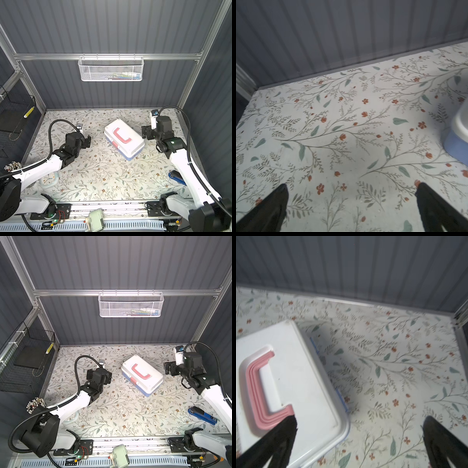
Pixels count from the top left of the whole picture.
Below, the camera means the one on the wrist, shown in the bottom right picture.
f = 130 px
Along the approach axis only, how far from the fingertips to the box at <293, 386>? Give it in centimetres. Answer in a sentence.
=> The fingertips would draw even with the box at <293, 386> after a forward move of 11.2 centimetres.
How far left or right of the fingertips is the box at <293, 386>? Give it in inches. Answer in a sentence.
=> Compared with the fingertips, the box at <293, 386> sits off to the side by 4.4 inches to the left.
